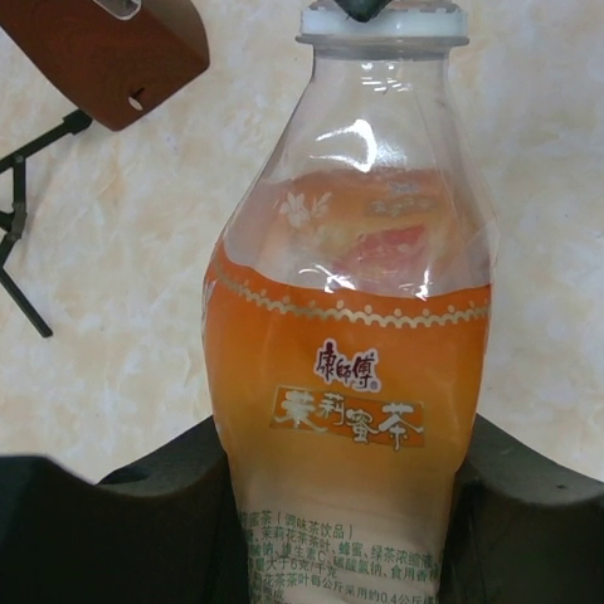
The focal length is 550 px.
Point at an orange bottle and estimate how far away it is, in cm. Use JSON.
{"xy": [350, 277], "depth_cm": 8.1}
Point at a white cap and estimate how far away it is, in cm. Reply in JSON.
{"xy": [331, 24], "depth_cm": 8.8}
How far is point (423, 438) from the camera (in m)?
0.078
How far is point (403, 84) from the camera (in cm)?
9.0
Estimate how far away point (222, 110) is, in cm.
40.3
